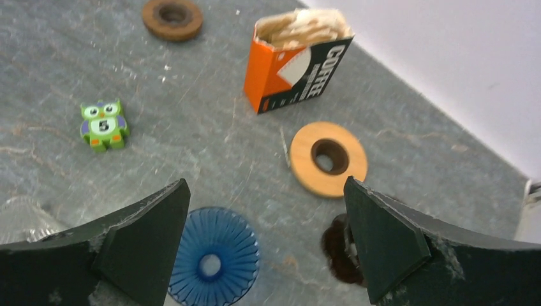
**In the direction the gripper is pointing, how far off is the round wooden collar near x=321, y=138?
A) 30.8 cm
B) 13.0 cm
C) 47.3 cm
D) 20.0 cm**
D) 20.0 cm

**On which side, left or right, of the fingers is the round wooden collar near x=321, y=138?
A) left
B) right**
B) right

